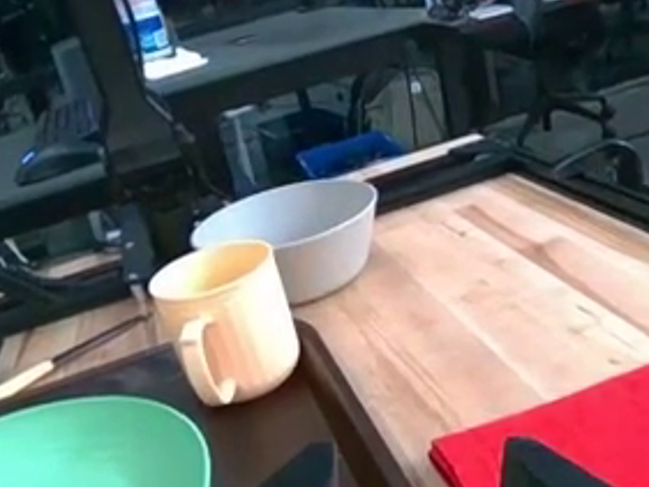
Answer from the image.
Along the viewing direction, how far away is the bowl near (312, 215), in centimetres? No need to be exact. About 72 centimetres from the camera.
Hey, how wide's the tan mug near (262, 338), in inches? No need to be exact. roughly 3 inches
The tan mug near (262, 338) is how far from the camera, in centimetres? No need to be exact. Looks like 49 centimetres.
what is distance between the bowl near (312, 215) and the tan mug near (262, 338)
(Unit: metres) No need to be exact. Approximately 0.26 metres.
